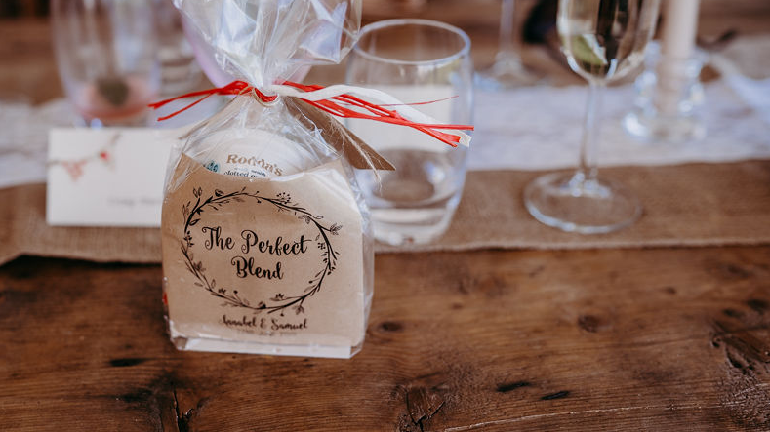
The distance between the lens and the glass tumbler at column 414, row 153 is 706 millimetres.
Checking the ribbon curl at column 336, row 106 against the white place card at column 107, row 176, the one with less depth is the ribbon curl.
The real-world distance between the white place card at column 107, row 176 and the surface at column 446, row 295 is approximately 195 millimetres.
